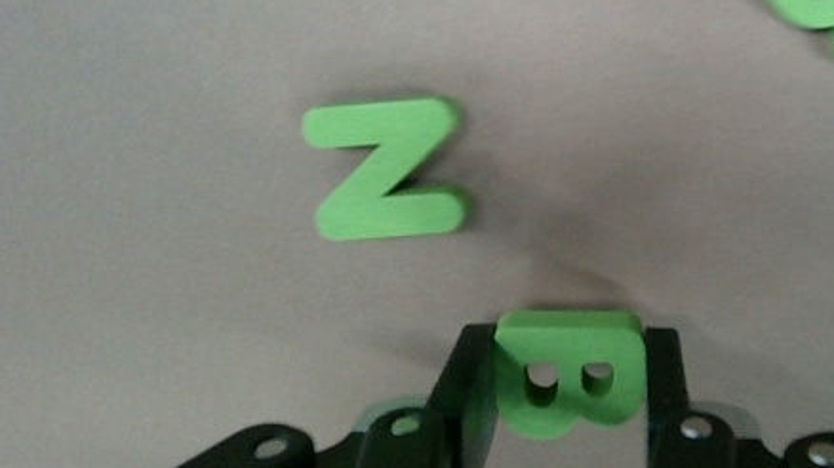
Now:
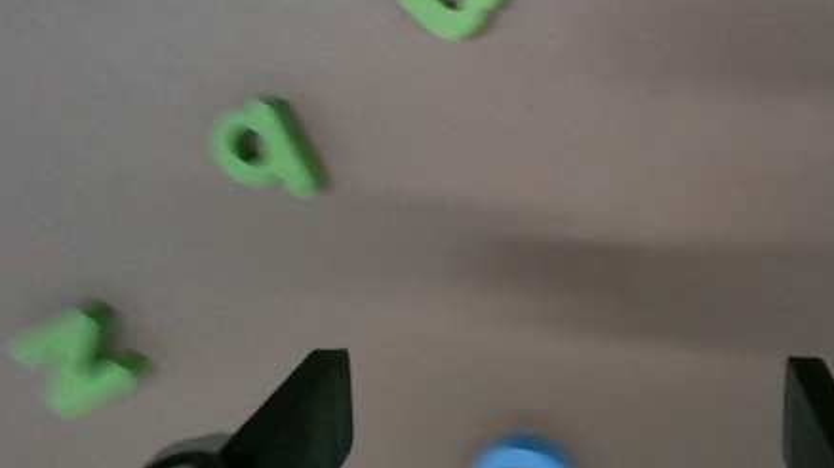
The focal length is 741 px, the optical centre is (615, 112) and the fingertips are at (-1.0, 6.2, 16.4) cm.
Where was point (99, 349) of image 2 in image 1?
[426, 162]
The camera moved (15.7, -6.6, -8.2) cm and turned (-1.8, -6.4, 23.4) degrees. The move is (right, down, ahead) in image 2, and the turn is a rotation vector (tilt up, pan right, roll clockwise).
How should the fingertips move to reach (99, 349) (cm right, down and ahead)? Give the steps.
Match in image 1: (426, 162)
Lens distortion: small
With the camera's turn undone = (426, 162) rotated by (1.8, 6.4, -23.4) degrees = (540, 191)
Shift in x = 540 − 99 = 441 px
Pixels from centre = 540 − 615 = -75 px
Depth = (focal length × move right − pixels from centre × move ahead) / shift = (741 × 15.7 − (-75) × (-8.2)) / 441 = (11633.7 − 615) / 441 = 11018.7 / 441 = 25.0 cm
Right of the camera ≈ -17.7 cm
Down from the camera ≈ 8.1 cm
From the fingertips = (right, down, depth) − fingertips = (-17.7, 8.1, 25.0) − (-1.0, 6.2, 16.4) = (-16.7, 1.9, 8.6) cm
Would closing now pinch that exact spot? no
